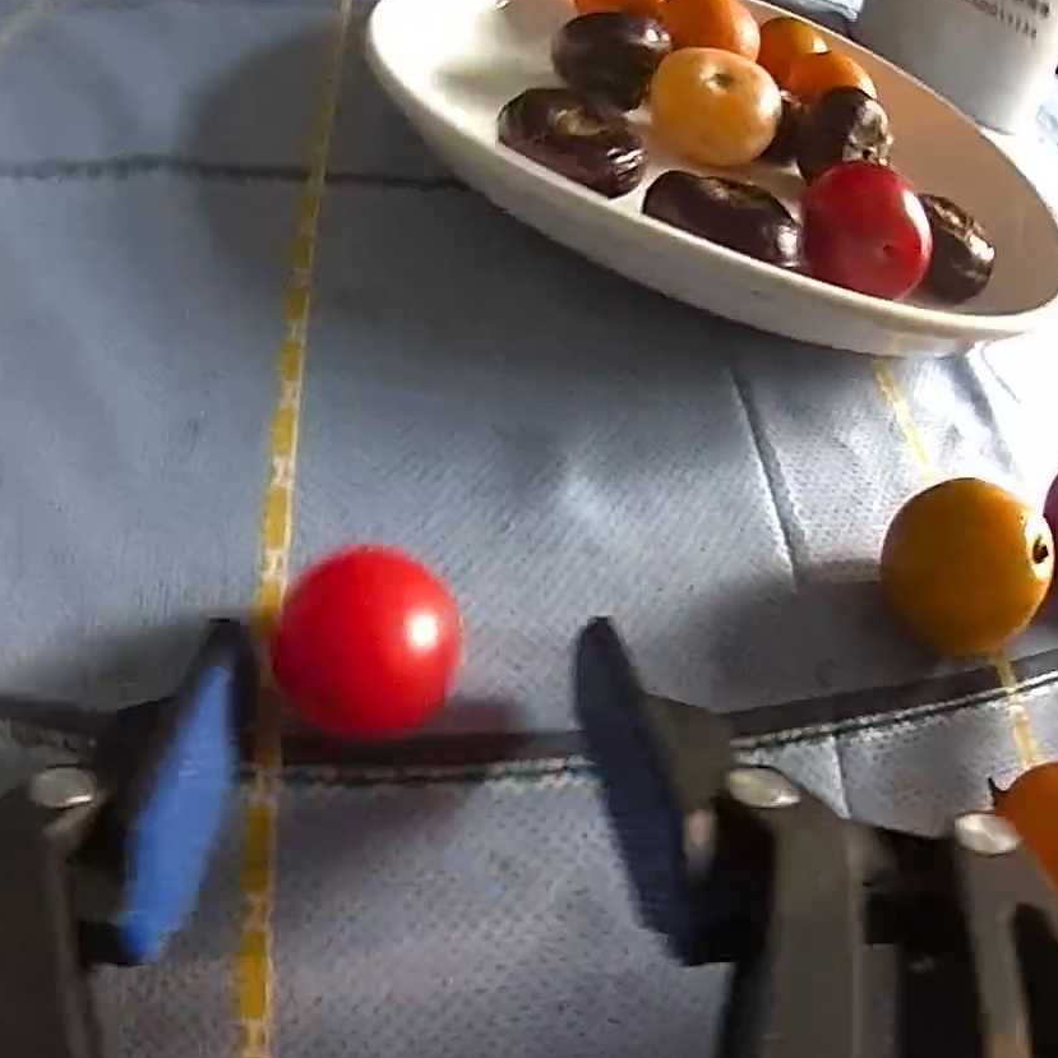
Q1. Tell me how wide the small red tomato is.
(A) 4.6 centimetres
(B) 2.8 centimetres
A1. B

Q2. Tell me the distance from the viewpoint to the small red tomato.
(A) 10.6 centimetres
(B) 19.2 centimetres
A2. A

